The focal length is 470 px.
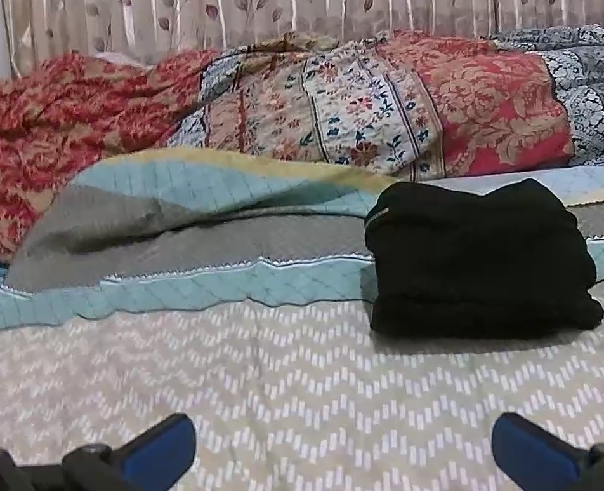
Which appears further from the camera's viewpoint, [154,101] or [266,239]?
[154,101]

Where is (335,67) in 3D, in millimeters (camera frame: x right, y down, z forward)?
(60, -355, 895)

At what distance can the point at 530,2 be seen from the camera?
116.3cm

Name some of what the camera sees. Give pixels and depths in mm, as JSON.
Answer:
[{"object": "black pants", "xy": [477, 258], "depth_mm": 393}, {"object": "patterned bedspread", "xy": [338, 379], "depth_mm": 390}]

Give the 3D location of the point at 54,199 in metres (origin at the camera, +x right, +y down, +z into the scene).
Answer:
(-0.456, -0.097, 0.789)

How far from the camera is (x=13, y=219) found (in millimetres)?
749

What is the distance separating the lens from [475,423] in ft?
1.052

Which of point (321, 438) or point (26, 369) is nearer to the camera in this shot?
point (321, 438)

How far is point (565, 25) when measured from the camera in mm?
1182

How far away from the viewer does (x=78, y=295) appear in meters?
0.606

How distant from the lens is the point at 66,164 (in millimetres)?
843

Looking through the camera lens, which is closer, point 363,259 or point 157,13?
point 363,259

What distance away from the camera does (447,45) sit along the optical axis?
0.858m

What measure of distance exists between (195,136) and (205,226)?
0.688 feet

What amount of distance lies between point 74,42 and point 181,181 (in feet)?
3.064

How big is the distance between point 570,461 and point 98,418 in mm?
400

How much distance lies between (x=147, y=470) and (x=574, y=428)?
1.032 feet

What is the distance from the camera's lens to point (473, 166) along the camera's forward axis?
68.4 centimetres
